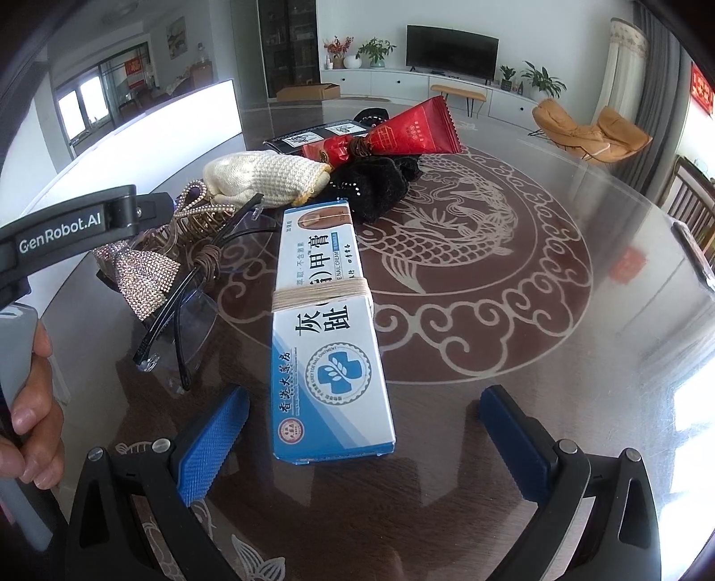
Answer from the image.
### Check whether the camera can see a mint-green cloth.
No

### Report the point-to-point distance between the spot at (x=245, y=98) and the spot at (x=333, y=82). Use cm. Just the number.
198.2

### Locate the white-and-blue ointment box with one point. Answer 'missing' if you can't see it.
(x=329, y=326)

